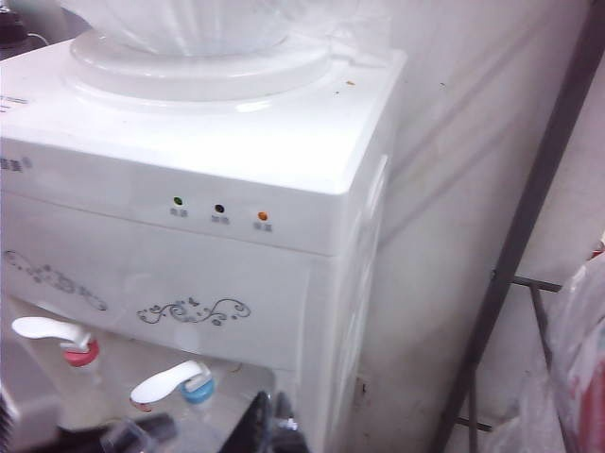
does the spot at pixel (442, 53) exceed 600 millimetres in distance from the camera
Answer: no
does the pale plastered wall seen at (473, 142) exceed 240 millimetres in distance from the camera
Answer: yes
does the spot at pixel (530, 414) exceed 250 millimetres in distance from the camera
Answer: yes
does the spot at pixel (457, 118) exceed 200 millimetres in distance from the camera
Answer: yes
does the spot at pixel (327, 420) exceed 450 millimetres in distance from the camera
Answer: no
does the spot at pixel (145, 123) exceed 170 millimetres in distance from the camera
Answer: yes
